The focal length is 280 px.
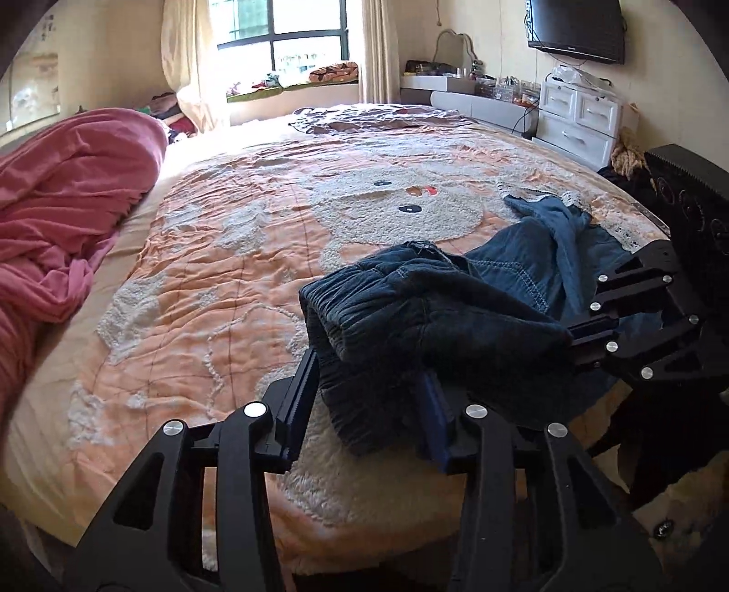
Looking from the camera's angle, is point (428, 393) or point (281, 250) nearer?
point (428, 393)

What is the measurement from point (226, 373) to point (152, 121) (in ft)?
2.705

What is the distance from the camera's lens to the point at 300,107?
239.3cm

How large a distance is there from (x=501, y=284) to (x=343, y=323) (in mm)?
156

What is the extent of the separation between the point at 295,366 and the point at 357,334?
0.104 meters

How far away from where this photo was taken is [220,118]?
194.8cm

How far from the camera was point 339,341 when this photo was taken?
0.364 ft

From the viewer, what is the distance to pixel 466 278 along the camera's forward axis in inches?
4.58

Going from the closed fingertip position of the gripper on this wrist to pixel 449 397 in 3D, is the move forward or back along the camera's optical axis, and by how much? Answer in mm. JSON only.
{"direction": "back", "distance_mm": 43}

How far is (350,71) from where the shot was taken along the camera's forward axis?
2.280 meters

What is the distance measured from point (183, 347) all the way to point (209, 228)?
0.250 meters

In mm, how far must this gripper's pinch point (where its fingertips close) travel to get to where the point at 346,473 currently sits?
72

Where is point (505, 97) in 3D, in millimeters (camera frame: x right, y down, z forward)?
(1093, -1494, 1587)

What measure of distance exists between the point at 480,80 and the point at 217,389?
106.70 inches

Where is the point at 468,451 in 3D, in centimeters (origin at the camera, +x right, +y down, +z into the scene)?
(2.9, 4.4, 6.4)

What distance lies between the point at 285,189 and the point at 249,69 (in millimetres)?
3110

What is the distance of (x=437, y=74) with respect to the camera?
2212 mm

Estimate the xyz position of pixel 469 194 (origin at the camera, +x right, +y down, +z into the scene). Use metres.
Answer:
(0.169, -0.153, 0.409)

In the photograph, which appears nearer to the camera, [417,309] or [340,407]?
[417,309]

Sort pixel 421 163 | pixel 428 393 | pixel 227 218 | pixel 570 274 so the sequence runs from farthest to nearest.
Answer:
pixel 421 163 > pixel 227 218 > pixel 570 274 > pixel 428 393

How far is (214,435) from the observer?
67 millimetres

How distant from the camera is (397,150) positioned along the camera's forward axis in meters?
0.626

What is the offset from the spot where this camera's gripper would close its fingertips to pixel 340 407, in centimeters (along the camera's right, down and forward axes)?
(-1.2, 2.7, 0.7)

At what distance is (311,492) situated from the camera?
12.7 cm

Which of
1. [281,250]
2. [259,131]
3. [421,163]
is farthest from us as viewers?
[259,131]

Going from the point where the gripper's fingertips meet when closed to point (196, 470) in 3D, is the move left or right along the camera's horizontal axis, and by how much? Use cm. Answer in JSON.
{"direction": "left", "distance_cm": 4.9}

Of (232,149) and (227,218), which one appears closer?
(227,218)
